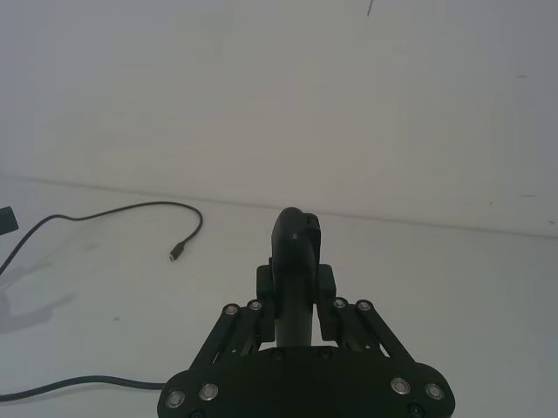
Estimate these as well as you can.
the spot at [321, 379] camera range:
10.2 centimetres
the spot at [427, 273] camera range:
40.3 centimetres
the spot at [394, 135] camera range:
46.6 centimetres
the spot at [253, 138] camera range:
49.5 centimetres
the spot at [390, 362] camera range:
10.7 centimetres
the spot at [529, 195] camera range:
47.6 centimetres
